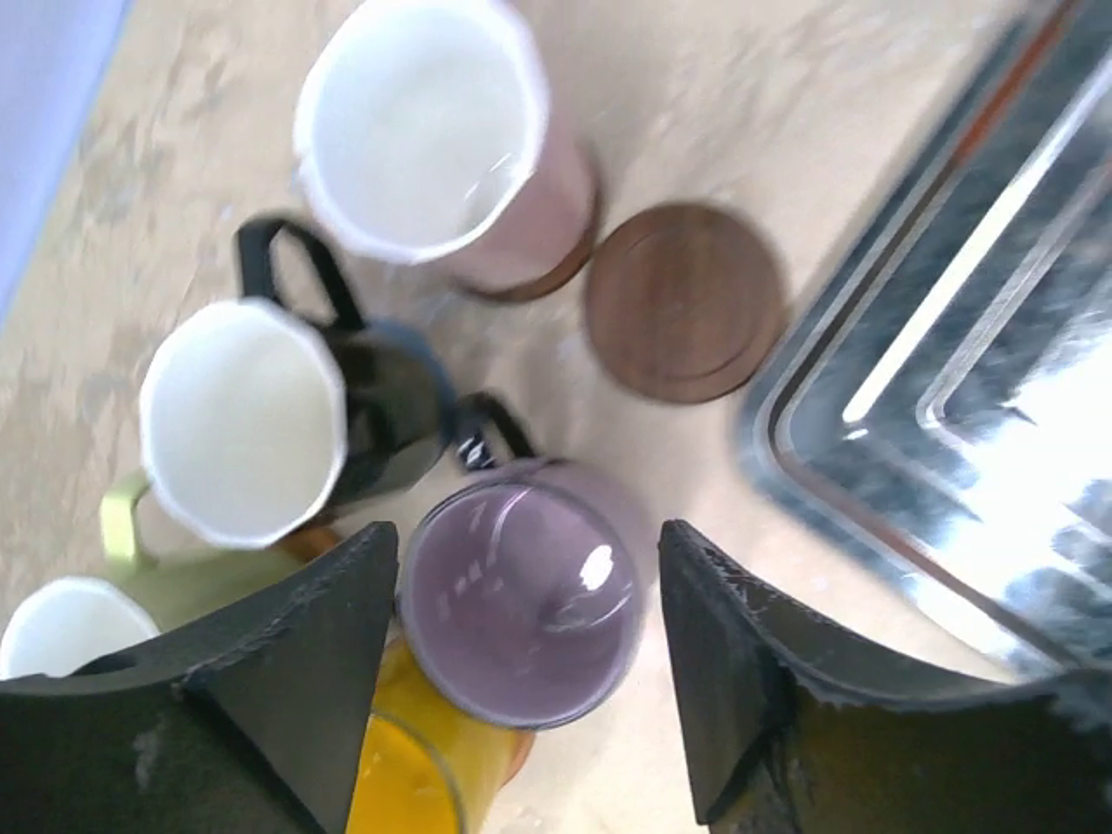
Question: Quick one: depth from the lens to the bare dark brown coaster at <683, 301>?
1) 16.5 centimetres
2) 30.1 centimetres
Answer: 2) 30.1 centimetres

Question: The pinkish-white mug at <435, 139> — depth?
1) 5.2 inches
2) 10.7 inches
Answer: 2) 10.7 inches

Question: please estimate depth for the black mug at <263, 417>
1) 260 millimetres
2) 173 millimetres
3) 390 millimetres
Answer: 1) 260 millimetres

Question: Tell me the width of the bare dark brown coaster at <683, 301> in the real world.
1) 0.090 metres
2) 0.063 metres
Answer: 1) 0.090 metres

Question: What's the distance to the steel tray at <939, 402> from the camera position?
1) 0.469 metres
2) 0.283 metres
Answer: 2) 0.283 metres

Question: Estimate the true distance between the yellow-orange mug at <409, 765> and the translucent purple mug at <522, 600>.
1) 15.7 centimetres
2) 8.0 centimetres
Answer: 2) 8.0 centimetres

